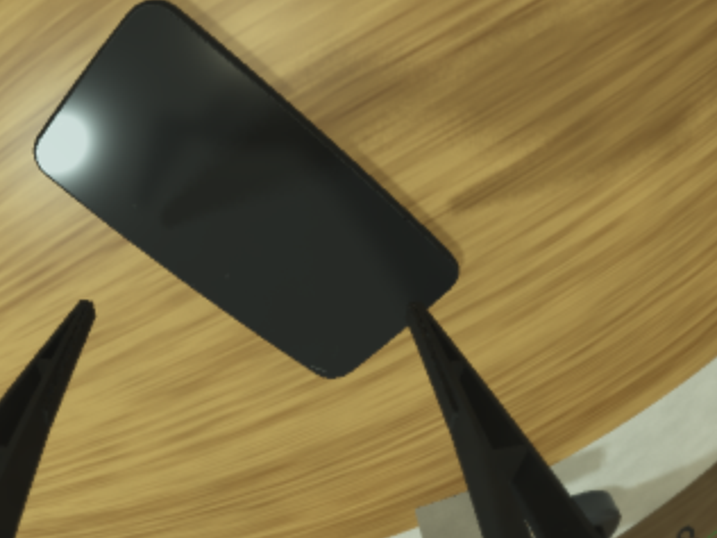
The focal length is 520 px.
the phone near (x=239, y=194) depth estimate = 6.3 inches
the surface at (x=450, y=44) camera range = 6.1 inches
which farther the surface at (x=443, y=150) or the surface at (x=538, y=307) = the surface at (x=538, y=307)
depth of the surface at (x=166, y=362) = 7.9 inches
the surface at (x=636, y=175) depth estimate = 7.7 inches
distant one of the surface at (x=464, y=17), the surface at (x=416, y=171) = the surface at (x=416, y=171)
the surface at (x=416, y=171) ↔ the phone near (x=239, y=194) distance = 2.4 inches
